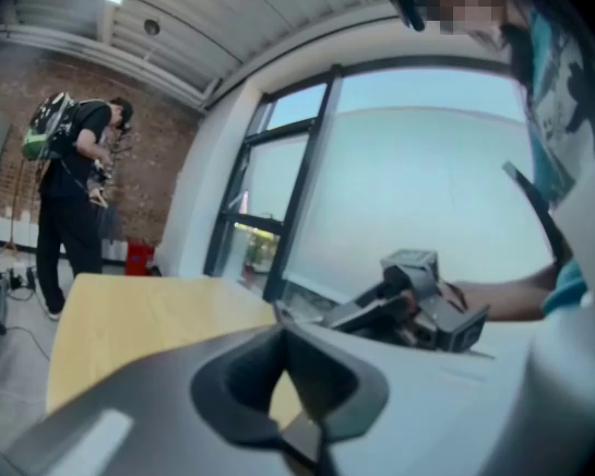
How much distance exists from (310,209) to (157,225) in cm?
236.2

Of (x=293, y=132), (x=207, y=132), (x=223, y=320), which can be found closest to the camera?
(x=223, y=320)

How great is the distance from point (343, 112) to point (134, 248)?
228.6cm

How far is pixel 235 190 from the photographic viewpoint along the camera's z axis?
1.686 m

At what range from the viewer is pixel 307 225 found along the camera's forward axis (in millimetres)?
1128

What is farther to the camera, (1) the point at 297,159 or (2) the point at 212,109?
(2) the point at 212,109

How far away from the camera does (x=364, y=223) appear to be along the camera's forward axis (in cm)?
92.3

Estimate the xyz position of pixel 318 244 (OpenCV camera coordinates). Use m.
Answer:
(0.134, 0.038, 1.060)

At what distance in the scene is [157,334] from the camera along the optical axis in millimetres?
249

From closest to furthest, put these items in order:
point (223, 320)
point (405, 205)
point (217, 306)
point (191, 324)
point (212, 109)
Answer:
1. point (191, 324)
2. point (223, 320)
3. point (217, 306)
4. point (405, 205)
5. point (212, 109)

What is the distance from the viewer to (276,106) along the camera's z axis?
67.65 inches

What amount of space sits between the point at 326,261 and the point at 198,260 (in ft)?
4.407

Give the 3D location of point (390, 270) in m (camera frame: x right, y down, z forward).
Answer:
(0.120, 0.041, 0.198)

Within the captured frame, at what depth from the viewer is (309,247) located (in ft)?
3.577

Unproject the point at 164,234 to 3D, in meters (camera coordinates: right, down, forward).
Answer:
(-1.993, -0.072, 2.029)

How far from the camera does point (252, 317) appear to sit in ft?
1.567

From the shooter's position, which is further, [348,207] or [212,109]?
[212,109]

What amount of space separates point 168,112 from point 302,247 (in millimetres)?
2795

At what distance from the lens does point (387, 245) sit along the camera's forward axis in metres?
0.835

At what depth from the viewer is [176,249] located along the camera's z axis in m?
1.539

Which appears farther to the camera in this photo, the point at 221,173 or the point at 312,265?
the point at 221,173

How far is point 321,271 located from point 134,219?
8.452ft

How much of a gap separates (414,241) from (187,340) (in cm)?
98.9
